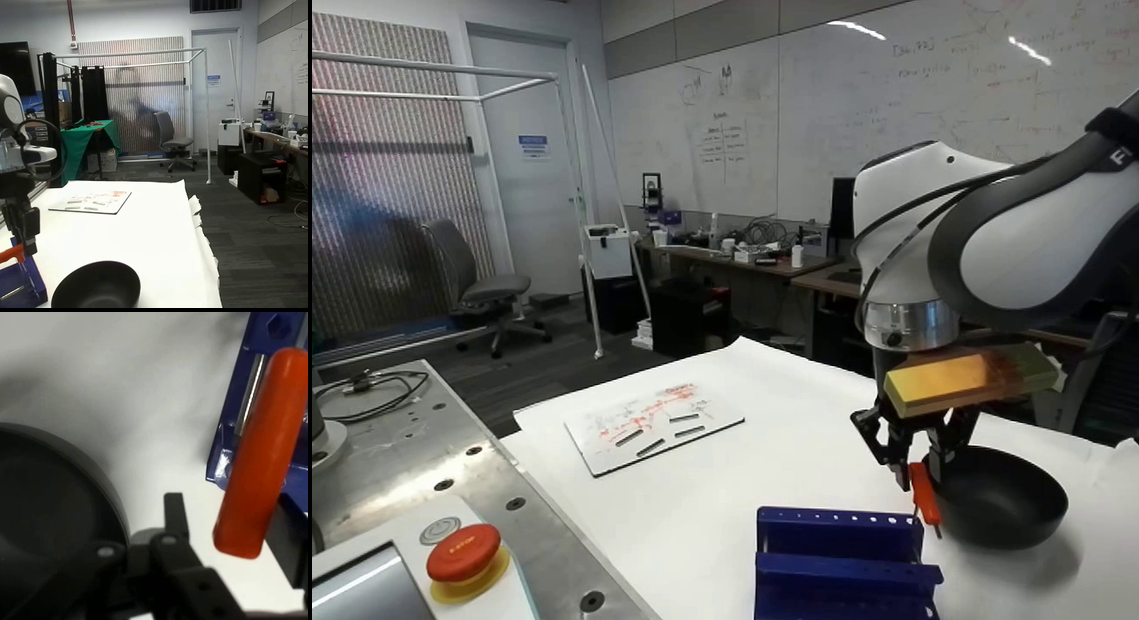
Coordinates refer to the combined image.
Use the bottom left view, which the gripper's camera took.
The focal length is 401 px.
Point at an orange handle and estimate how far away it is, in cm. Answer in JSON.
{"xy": [265, 453], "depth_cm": 15.6}
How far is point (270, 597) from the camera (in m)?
0.378
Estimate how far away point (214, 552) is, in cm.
36.6
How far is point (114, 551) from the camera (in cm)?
11.8
